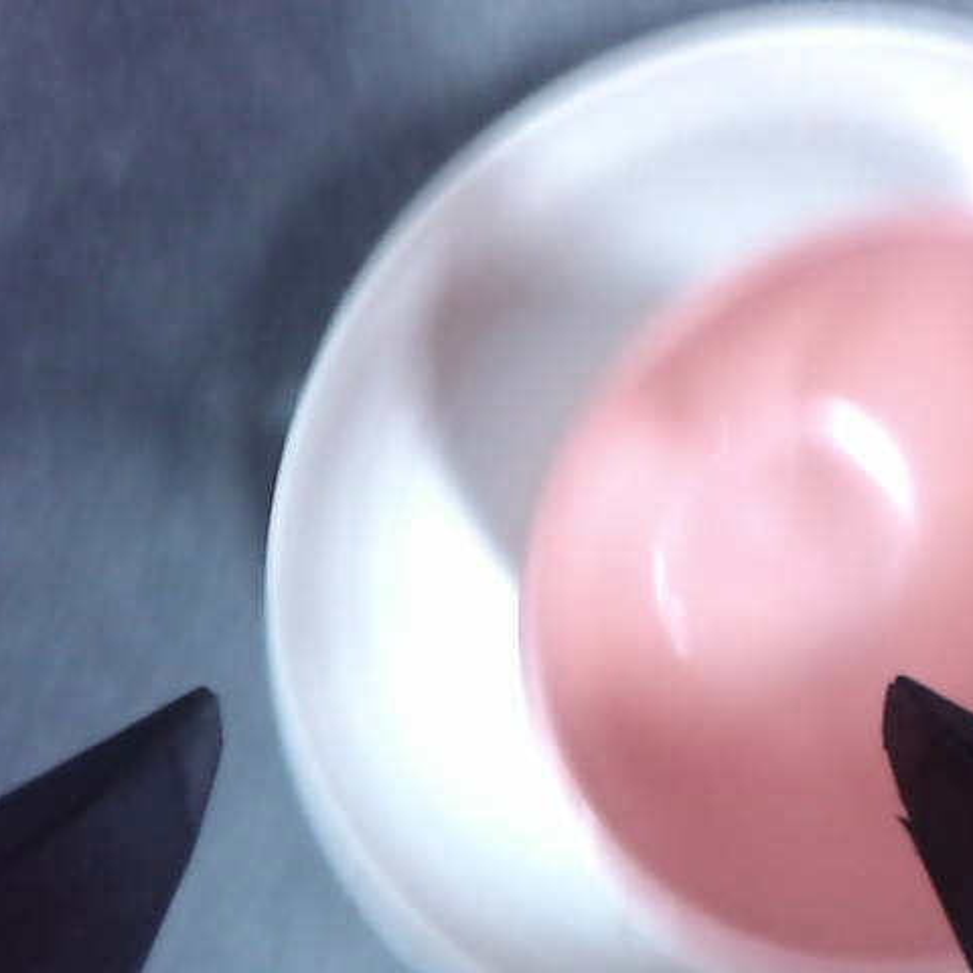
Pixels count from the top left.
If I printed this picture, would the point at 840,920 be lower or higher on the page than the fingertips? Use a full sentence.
The point at 840,920 is lower in the picture.
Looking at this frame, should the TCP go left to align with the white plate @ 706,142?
No
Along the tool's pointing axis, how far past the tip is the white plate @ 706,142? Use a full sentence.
Along the tool axis, the white plate @ 706,142 sits beyond the tool tip by 68 mm.
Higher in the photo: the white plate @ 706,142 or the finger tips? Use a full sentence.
The white plate @ 706,142 is higher in the photo.
